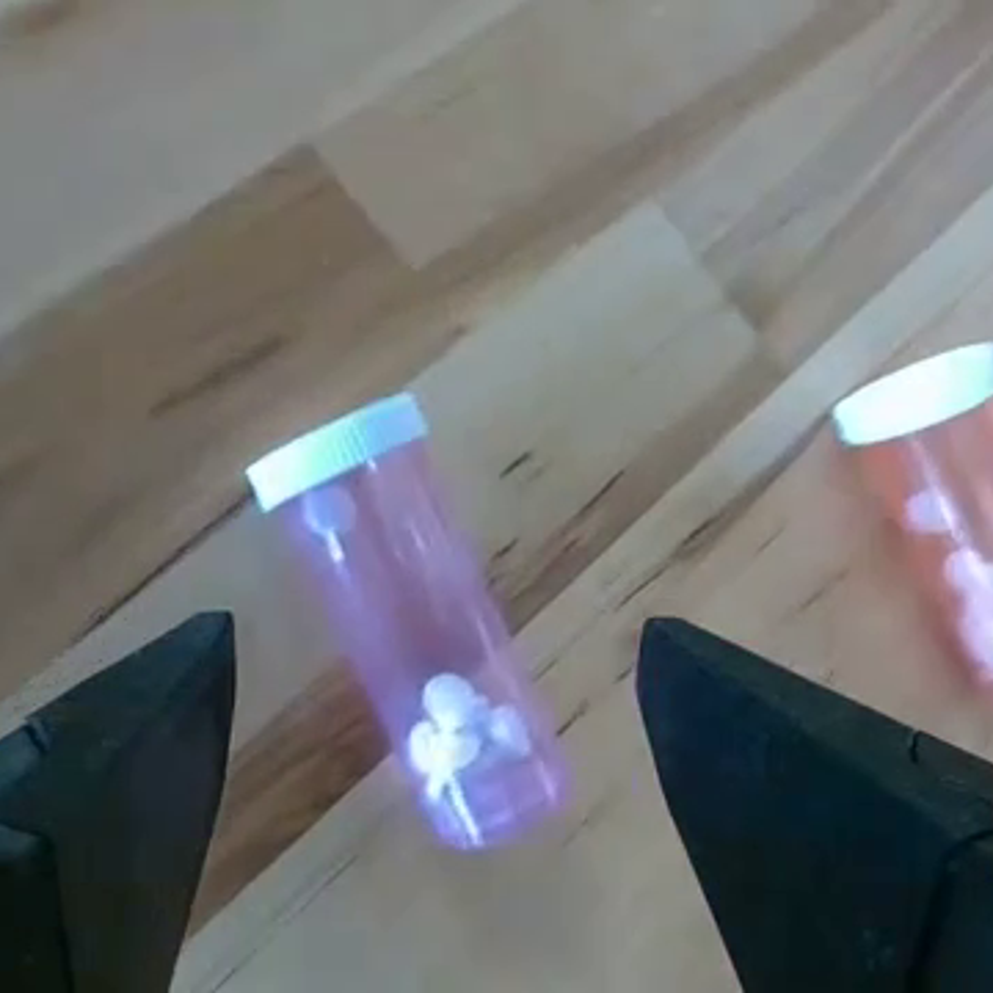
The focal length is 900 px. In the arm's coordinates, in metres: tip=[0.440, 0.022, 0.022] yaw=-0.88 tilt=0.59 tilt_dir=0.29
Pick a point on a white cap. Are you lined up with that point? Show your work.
White cap: at (382, 426)
Spot straight below the gripper: (383, 663)
Offset right in the picture ≈ -0.006 m
Offset up in the picture ≈ 0.032 m
Picture right, in the arm's axes = (cos(yaw), sin(yaw)) = (cos(-0.88), sin(-0.88)) = (0.637, -0.771)
Picture up, in the arm's axes = (-sin(yaw), cos(yaw)) = (0.771, 0.637)
Move = offset right * picture right + offset up * picture up = -0.006 * (0.637, -0.771) + 0.032 * (0.771, 0.637) = (0.021, 0.025) m
Target = tip + move = (0.440, 0.022) + (0.021, 0.025) = (0.461, 0.047) m
Length of the move = sqrt(0.021^2 + 0.025^2) = 0.033 m
Lined up (within 0.02 m)? 0.033 >= 0.02, so no
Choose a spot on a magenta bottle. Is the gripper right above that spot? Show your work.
Magenta bottle: at (346, 484)
Spot straight below the gripper: (383, 663)
Offset right in the picture ≈ -0.010 m
Offset up in the picture ≈ 0.024 m
Picture right, in the arm's axes = (cos(yaw), sin(yaw)) = (cos(-0.88), sin(-0.88)) = (0.637, -0.771)
Picture up, in the arm's axes = (-sin(yaw), cos(yaw)) = (0.771, 0.637)
Move = offset right * picture right + offset up * picture up = -0.010 * (0.637, -0.771) + 0.024 * (0.771, 0.637) = (0.012, 0.023) m
Target = tip + move = (0.440, 0.022) + (0.012, 0.023) = (0.452, 0.045) m
Length of the move = sqrt(0.012^2 + 0.023^2) = 0.026 m
Lined up (within 0.02 m)? 0.026 >= 0.02, so no
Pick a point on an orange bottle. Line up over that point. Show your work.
Orange bottle: at (947, 464)
Spot straight below the gripper: (383, 663)
Offset right in the picture ≈ 0.106 m
Offset up in the picture ≈ 0.036 m
Picture right, in the arm's axes = (cos(yaw), sin(yaw)) = (cos(-0.88), sin(-0.88)) = (0.637, -0.771)
Picture up, in the arm's axes = (-sin(yaw), cos(yaw)) = (0.771, 0.637)
Move = offset right * picture right + offset up * picture up = 0.106 * (0.637, -0.771) + 0.036 * (0.771, 0.637) = (0.095, -0.059) m
Target = tip + move = (0.440, 0.022) + (0.095, -0.059) = (0.535, -0.037) m
Length of the move = sqrt(0.095^2 + (-0.059)^2) = 0.112 m
Already lined up (within 0.02 m)? 0.112 >= 0.02, so no
